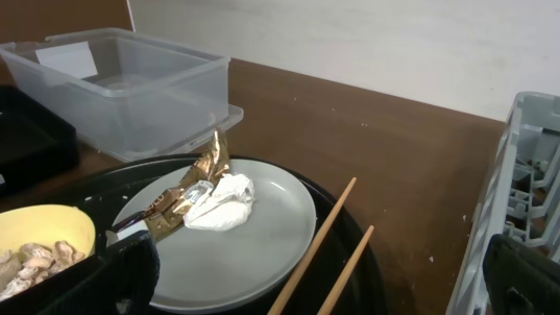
1. To steer the gripper away from the plate at (222, 267), which vertical direction in the image is correct?
Up
2. Should the gripper translate right or left in the image frame to decrease separation from the white napkin at (220, 211)?
Left
3. To line up with the plate at (222, 267), should the gripper slide right or left?
Left
